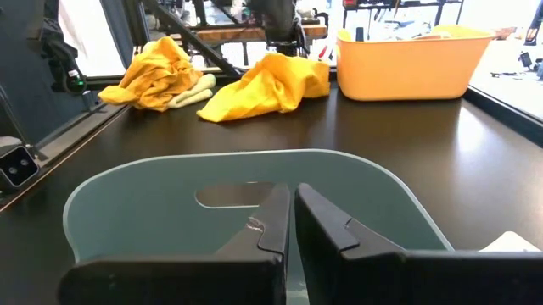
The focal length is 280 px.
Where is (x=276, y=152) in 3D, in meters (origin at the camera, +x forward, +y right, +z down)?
(0.192, 0.004, 0.000)

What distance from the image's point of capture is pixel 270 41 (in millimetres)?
681

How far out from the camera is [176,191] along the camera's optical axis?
0.616 ft

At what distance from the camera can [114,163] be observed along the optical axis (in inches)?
16.12

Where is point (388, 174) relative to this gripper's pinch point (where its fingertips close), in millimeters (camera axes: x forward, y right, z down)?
(58, 61, -5)

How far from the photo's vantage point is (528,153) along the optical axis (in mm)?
373

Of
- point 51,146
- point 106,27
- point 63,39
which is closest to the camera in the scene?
point 51,146

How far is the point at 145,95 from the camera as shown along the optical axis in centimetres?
55.5

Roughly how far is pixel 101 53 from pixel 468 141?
11.678 feet

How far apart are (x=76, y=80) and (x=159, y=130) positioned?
1.490 ft

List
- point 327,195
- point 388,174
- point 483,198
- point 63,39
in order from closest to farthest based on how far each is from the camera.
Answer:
point 388,174 → point 327,195 → point 483,198 → point 63,39

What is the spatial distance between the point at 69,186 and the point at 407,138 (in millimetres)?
492

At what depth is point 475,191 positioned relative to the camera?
313mm

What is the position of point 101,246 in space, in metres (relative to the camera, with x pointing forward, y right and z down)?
(0.163, -0.101, 0.056)

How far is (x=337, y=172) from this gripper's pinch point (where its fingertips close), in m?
0.09

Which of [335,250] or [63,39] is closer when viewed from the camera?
[335,250]

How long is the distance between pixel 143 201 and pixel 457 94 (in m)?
0.59

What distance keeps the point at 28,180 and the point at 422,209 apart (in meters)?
0.46

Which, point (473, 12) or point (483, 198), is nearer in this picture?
point (483, 198)

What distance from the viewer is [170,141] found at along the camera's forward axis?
46.3 cm

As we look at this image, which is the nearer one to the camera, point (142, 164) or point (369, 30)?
point (142, 164)

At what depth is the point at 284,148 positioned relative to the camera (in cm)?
41.9

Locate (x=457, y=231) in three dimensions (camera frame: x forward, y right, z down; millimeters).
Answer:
(265, 182, 77)

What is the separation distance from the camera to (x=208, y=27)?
193.1 centimetres

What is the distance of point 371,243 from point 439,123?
490 mm

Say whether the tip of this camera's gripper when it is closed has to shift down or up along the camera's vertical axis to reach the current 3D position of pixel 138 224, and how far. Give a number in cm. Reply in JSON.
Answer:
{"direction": "down", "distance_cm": 3.1}

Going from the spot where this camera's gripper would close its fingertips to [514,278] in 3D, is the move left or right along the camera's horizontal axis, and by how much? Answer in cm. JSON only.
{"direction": "right", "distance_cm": 2.0}
